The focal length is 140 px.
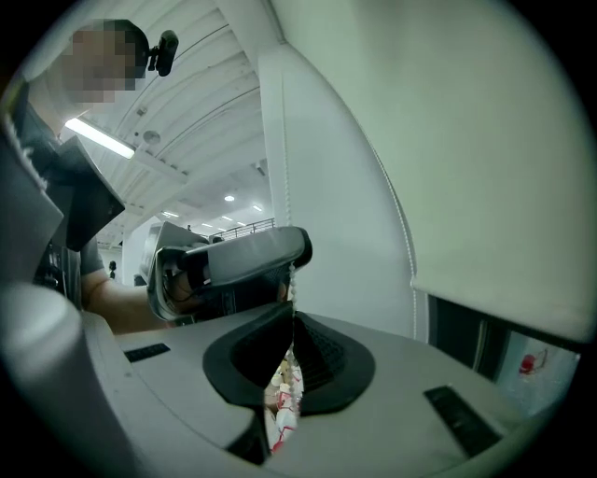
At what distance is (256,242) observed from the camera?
0.097 m

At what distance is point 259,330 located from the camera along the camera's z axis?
7.0 centimetres

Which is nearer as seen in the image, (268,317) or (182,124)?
(268,317)

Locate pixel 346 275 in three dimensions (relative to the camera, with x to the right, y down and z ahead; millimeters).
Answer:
(84, 62, 218)

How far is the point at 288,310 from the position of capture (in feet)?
0.312

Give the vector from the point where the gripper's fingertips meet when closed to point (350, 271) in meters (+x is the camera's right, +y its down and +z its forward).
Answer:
(0.097, 0.002, 0.111)

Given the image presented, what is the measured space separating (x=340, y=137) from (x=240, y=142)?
1.776m

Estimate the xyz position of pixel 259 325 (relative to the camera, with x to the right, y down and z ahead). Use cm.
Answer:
(-2.0, 5.1, 7.2)

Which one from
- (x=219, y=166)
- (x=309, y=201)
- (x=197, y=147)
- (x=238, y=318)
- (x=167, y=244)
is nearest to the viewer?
(x=238, y=318)

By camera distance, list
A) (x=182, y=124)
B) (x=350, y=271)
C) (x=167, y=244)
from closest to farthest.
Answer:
1. (x=167, y=244)
2. (x=350, y=271)
3. (x=182, y=124)

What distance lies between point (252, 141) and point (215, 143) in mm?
462

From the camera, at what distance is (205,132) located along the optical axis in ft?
4.062

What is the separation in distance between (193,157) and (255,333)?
91.55 inches

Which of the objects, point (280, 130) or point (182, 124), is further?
point (182, 124)

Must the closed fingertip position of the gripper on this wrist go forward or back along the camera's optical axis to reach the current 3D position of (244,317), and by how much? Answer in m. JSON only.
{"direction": "back", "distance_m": 0.027}

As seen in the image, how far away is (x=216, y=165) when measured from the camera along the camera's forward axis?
1733 mm

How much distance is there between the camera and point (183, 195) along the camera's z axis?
6.651 feet

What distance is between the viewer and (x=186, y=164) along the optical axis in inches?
63.85

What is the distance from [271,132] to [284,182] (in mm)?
169

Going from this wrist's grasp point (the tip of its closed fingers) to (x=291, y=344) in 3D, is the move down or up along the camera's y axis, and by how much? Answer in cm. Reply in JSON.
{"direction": "down", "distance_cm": 3.1}

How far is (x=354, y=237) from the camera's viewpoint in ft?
0.749

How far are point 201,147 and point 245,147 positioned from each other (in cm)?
57.5

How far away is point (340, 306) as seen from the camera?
0.213 m

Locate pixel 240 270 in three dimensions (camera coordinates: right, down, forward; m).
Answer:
(-0.037, 0.022, 0.091)

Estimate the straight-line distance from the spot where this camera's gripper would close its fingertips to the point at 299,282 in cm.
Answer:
14.4

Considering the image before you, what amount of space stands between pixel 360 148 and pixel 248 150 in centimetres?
185.3

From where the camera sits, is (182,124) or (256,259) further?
(182,124)
